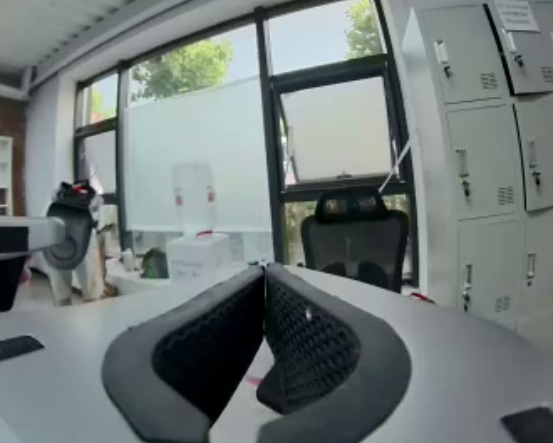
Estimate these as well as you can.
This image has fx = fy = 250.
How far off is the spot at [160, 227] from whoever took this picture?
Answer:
2.31 m.
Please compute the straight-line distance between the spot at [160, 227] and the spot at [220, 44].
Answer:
1.79 m.
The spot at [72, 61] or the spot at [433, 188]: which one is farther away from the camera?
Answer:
The spot at [72, 61].
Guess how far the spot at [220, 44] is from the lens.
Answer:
1.79 m.
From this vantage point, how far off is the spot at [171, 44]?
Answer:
1.91 m.
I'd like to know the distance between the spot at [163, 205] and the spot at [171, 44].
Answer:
1.58 m.
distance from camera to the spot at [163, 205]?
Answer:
2.25 m.
